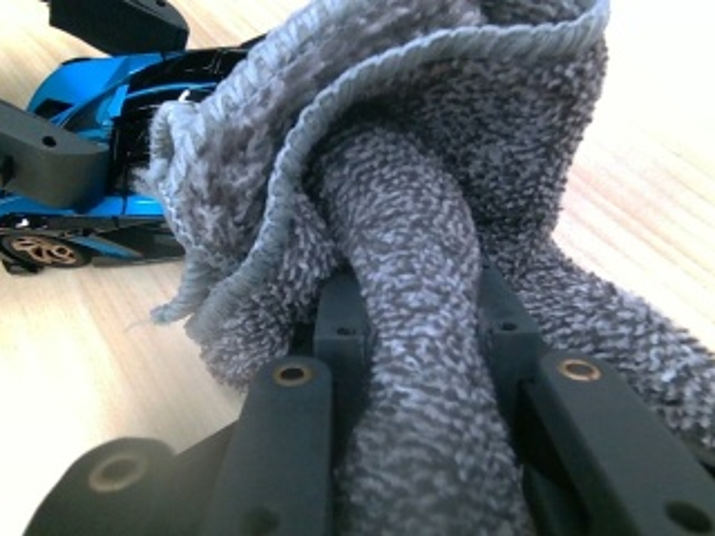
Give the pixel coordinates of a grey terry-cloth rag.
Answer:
[427, 278]

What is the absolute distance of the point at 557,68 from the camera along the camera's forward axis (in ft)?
0.25

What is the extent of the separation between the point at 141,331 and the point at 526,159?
11.0cm

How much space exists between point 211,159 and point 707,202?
0.12 m

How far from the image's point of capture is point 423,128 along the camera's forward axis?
86 millimetres

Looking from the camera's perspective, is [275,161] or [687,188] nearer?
[275,161]

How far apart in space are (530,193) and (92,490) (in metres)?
0.08

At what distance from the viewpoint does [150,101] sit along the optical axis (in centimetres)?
13.0

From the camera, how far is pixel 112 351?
13.5 centimetres

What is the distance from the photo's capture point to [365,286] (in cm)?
7.9

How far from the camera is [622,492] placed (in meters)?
0.05

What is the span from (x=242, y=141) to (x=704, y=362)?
0.09 meters

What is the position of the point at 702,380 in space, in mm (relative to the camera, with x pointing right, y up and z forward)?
(56, -18, 77)

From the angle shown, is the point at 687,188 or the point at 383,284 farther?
the point at 687,188

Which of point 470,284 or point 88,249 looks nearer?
point 470,284

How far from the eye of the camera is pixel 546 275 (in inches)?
3.86

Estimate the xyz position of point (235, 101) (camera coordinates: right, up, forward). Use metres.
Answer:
(-0.019, 0.026, 0.077)

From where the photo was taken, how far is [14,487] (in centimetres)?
12.2
